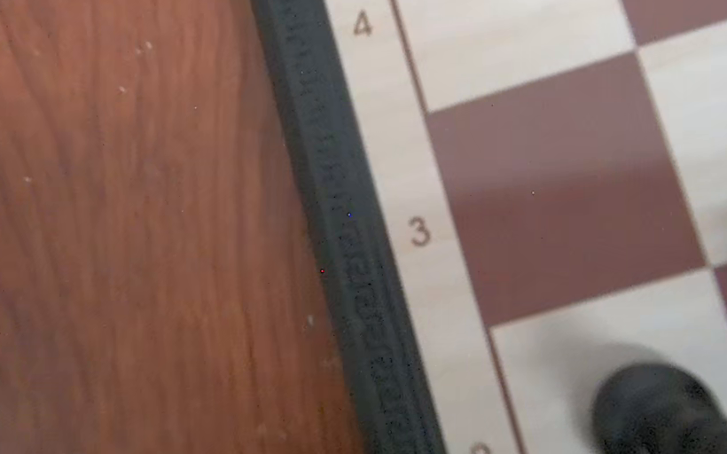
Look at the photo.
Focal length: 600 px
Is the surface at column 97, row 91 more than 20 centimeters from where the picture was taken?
no
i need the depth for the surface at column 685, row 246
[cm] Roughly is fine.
9 centimeters
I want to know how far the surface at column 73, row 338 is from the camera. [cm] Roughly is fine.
10 centimeters
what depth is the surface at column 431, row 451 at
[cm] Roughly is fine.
9 centimeters
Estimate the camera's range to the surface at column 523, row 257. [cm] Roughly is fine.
9 centimeters
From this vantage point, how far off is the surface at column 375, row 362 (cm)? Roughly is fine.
9 centimeters
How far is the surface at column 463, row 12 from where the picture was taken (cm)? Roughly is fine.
10 centimeters
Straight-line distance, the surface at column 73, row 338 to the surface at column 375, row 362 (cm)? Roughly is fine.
5 centimeters
